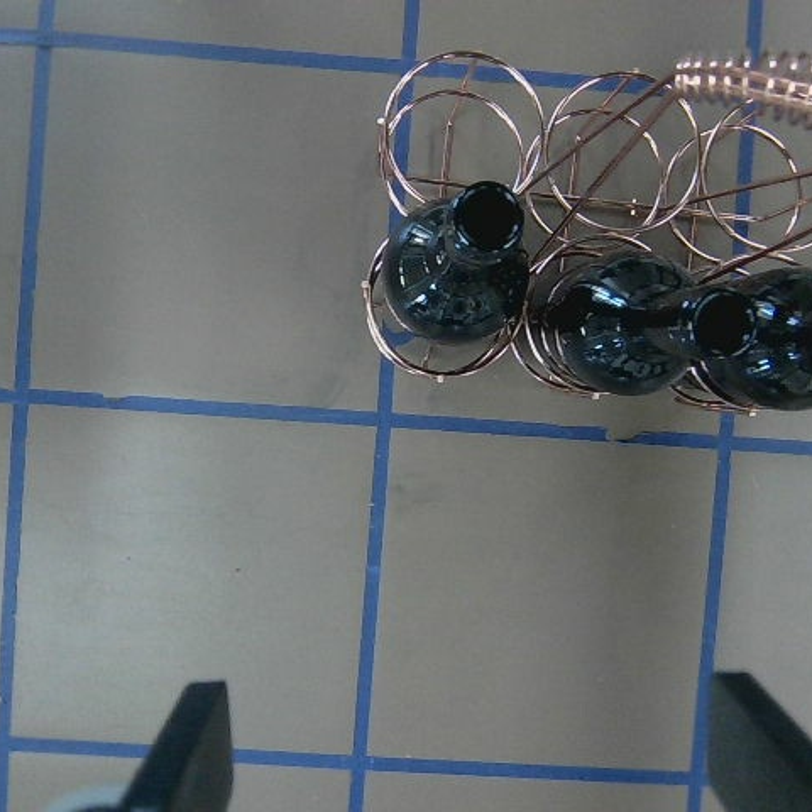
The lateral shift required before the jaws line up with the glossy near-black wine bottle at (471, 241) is 1 cm right.
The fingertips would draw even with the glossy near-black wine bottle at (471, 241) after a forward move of 13 cm.
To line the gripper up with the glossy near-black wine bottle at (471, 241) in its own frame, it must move 11 cm up.
